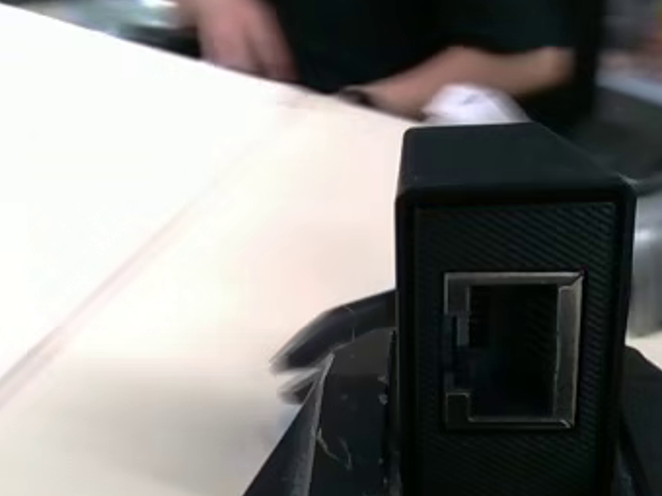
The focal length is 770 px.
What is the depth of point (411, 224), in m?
0.069
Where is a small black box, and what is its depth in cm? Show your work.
Pixel: (514, 232)
Opposite edges: (398, 429), (616, 429)
Size in the image = 616 − 398 = 218 px
Actual size ≈ 2.0 cm
Depth = focal length × actual size ÷ size in the image = 770 × 2.0 ÷ 218 = 7.1 cm
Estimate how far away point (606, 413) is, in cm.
7.0
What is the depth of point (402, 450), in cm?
7.2
